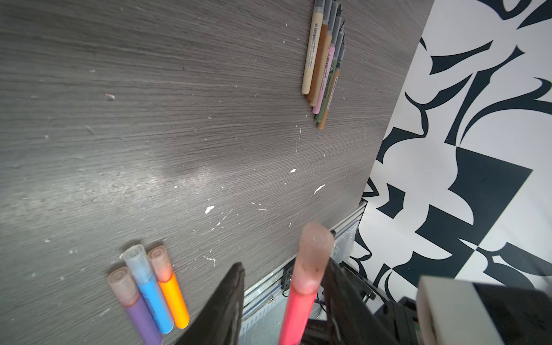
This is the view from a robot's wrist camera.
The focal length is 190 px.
sideways + vertical offset from gripper axis to the translucent pinkish plastic pen cap at [309, 267]
0.013 m to the right; 0.009 m up.
